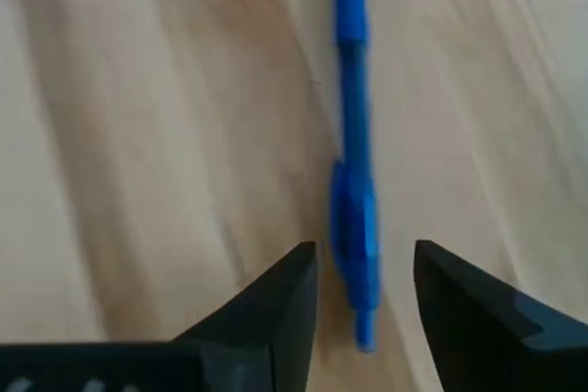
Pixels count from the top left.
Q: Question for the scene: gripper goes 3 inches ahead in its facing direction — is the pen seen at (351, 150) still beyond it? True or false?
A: False.
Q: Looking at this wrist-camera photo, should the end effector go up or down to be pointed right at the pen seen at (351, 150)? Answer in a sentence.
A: The gripper, to aim squarely at the pen seen at (351, 150), must move in the image up.
